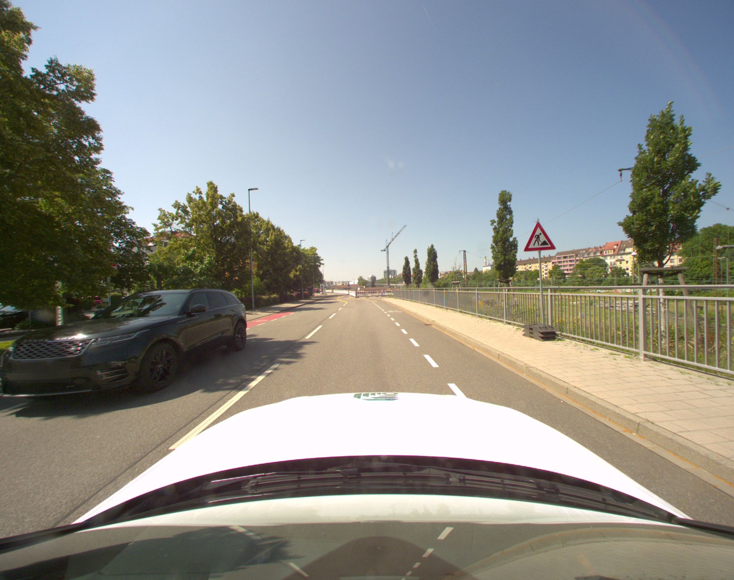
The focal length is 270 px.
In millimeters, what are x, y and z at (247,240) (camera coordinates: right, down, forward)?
(-10393, -3946, 22938)

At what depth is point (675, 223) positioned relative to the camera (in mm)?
5862

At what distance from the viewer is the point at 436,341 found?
7796 millimetres

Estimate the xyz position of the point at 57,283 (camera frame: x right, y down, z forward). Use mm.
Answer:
(-10156, -151, 8864)

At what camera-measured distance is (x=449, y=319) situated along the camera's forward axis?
12015 mm

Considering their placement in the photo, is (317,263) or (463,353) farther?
(317,263)

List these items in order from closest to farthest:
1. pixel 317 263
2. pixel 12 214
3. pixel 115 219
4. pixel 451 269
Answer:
pixel 12 214
pixel 115 219
pixel 451 269
pixel 317 263

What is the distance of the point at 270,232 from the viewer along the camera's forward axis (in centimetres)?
3265

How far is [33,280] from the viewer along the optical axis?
26.5 feet

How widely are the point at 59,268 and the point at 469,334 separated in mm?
12767

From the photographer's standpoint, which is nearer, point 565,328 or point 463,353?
point 463,353

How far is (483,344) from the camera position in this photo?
678cm

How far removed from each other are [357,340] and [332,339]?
0.75 m

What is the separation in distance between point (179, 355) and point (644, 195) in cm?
993

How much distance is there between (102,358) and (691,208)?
436 inches

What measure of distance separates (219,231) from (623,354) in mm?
26100

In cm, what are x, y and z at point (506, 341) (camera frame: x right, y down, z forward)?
(338, 133, 691)

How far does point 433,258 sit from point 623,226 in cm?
2095

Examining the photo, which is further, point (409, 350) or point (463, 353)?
point (409, 350)

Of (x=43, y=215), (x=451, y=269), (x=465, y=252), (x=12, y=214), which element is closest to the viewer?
(x=12, y=214)

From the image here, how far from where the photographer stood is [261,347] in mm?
7528

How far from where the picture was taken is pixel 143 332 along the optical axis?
4.51 m

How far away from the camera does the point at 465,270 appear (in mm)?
66623
